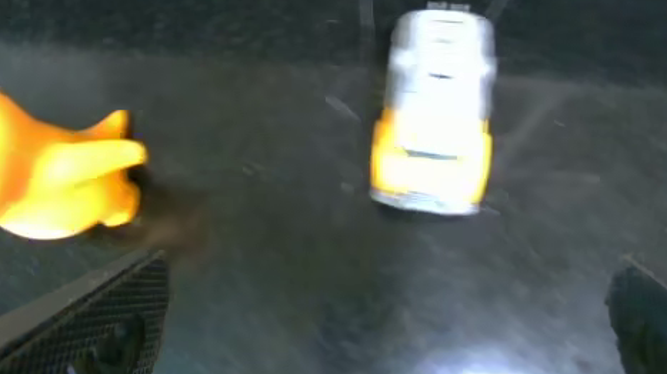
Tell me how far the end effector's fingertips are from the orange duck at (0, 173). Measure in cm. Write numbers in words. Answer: eighteen centimetres
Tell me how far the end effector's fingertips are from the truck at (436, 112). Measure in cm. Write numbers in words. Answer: fifteen centimetres
